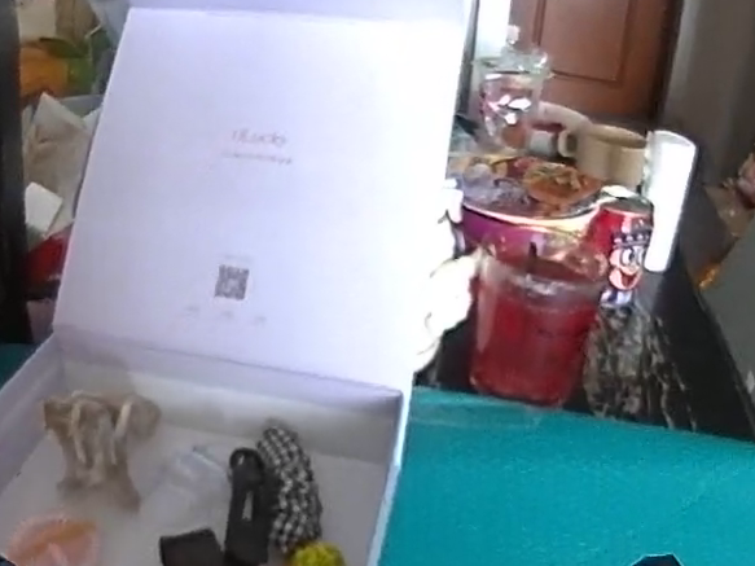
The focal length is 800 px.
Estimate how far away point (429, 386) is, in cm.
53.0
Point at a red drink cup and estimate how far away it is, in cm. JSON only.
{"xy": [536, 297], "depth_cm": 47.6}
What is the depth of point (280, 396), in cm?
45.9
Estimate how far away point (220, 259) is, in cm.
45.9
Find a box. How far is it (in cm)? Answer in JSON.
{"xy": [242, 285], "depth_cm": 45.6}
